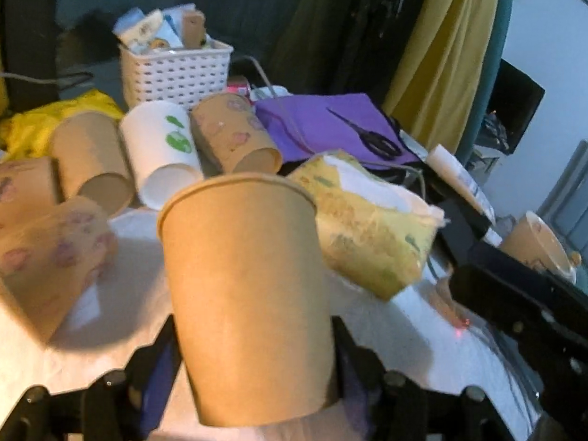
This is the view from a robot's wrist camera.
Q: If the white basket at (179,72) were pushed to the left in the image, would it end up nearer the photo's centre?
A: no
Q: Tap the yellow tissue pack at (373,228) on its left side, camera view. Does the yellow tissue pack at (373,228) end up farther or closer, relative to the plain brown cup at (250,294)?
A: farther
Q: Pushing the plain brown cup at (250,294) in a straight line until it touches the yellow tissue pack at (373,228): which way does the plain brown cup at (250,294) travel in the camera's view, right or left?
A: right
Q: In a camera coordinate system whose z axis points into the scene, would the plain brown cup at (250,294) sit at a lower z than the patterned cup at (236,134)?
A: yes
